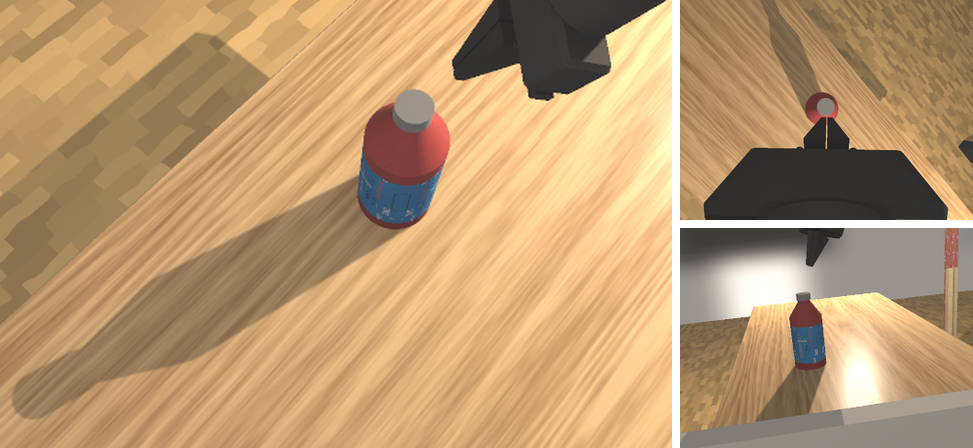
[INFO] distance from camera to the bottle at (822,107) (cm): 20.3
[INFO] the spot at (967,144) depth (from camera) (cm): 142.8
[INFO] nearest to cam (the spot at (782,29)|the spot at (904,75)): spot at (782,29)
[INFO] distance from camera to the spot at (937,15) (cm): 155.1
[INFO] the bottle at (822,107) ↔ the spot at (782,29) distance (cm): 30.4
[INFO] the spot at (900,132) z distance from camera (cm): 40.3
